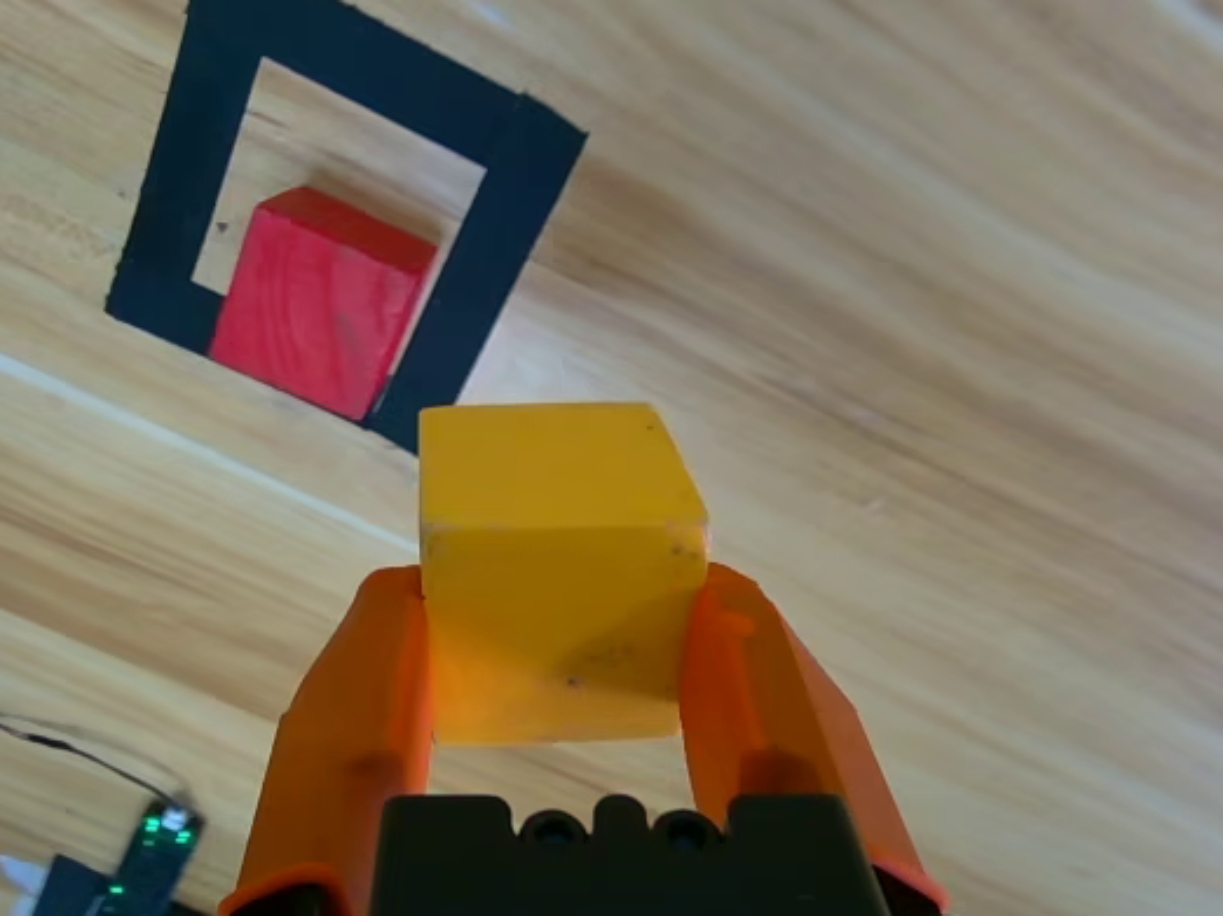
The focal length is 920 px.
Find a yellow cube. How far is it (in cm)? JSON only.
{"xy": [565, 518], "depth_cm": 12.8}
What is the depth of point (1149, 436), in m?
0.26
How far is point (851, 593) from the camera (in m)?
0.29
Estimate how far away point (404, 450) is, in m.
0.28
